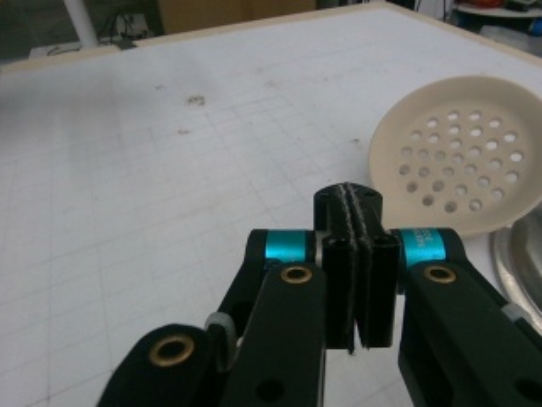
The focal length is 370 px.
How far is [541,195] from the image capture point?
167 millimetres

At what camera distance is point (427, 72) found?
35.9 centimetres

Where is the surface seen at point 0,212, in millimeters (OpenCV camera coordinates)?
(-168, 6, 245)

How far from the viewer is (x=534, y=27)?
85.91 inches

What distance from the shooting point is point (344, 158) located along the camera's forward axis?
0.843 ft

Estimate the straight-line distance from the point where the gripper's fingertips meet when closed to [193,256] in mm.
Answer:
110

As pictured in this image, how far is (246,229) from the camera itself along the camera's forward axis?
21.2 centimetres

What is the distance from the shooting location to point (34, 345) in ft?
0.565

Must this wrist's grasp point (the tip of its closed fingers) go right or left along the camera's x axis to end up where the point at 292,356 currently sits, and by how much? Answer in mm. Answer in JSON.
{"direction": "left", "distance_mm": 17}

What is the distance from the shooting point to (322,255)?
0.075 m

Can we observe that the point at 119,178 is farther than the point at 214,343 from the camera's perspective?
Yes

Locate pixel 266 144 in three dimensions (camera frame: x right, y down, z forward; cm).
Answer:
(-0.2, -4.4, 27.8)

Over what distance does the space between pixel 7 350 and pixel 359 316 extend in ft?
0.556

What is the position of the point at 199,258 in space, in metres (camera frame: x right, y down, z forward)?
(-0.037, 0.029, 0.199)

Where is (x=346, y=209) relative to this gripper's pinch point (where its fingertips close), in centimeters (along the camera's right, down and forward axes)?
(-0.2, -0.7, -2.5)

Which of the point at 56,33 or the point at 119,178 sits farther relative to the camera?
the point at 56,33

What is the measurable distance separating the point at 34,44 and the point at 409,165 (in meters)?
2.791

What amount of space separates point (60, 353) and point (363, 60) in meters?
0.370

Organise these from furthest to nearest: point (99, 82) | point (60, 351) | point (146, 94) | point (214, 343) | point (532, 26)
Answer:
point (532, 26) → point (99, 82) → point (146, 94) → point (60, 351) → point (214, 343)

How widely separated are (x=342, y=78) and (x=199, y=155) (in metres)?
0.175

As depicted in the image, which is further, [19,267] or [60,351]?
[19,267]

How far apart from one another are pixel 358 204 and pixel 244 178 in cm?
16.8

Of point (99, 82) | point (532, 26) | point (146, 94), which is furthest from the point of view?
point (532, 26)

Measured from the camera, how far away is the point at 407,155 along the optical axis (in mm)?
222

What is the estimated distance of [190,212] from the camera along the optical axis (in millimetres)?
228

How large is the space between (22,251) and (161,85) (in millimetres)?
219

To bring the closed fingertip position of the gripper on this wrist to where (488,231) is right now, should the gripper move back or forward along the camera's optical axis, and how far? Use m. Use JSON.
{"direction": "forward", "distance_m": 0.062}
